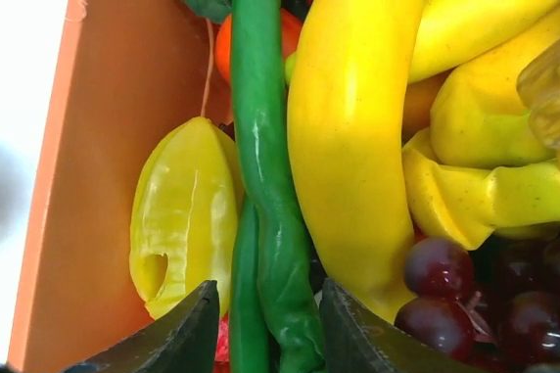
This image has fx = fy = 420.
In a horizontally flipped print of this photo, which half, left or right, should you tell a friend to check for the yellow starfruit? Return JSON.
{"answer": "right"}

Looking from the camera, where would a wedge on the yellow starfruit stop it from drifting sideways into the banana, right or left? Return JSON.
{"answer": "right"}

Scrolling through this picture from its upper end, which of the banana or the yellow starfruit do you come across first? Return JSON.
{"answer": "the banana"}

